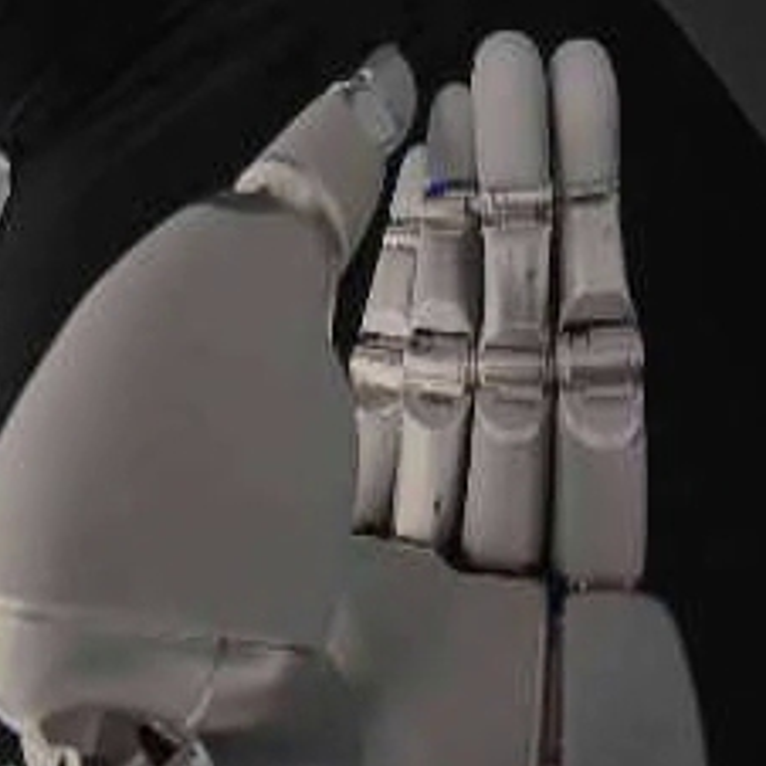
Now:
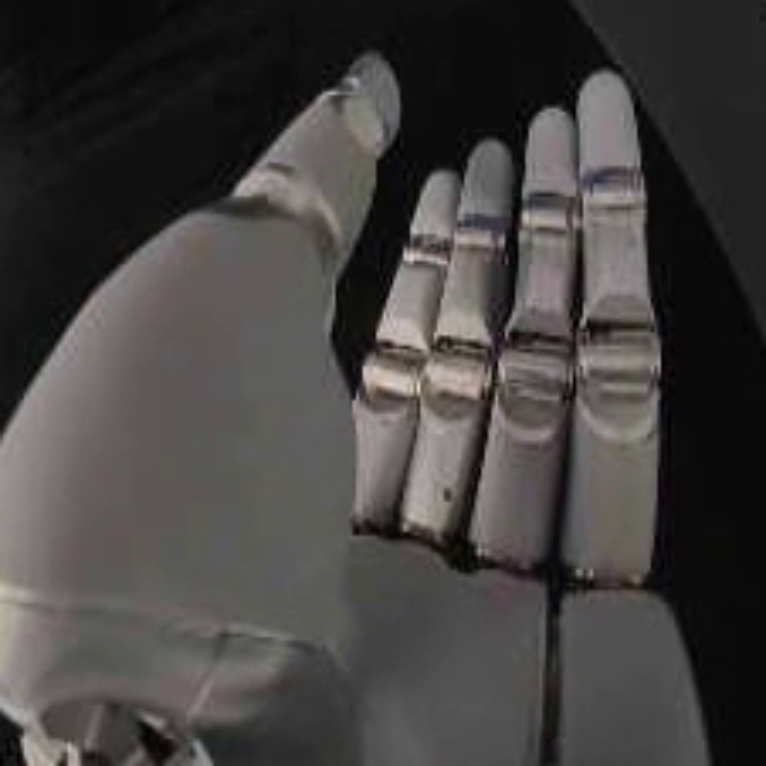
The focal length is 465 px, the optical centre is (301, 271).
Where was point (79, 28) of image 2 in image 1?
[99, 37]
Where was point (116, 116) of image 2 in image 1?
[143, 115]
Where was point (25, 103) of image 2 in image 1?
[52, 116]
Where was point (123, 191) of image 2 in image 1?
[155, 183]
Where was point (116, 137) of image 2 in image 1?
[144, 134]
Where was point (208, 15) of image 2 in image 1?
[223, 7]
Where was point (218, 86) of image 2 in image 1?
[239, 72]
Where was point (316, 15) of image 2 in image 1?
out of view
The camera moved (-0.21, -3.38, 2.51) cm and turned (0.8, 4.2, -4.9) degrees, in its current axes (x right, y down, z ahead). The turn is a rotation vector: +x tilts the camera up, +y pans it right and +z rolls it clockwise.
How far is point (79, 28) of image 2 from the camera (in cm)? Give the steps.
In image 1: (99, 37)
Lens distortion: too large to triangulate
Estimated depth: about 121.1 cm
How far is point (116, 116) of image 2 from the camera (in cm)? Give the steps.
In image 1: (143, 115)
Lens distortion: too large to triangulate
Estimated depth: about 103.6 cm
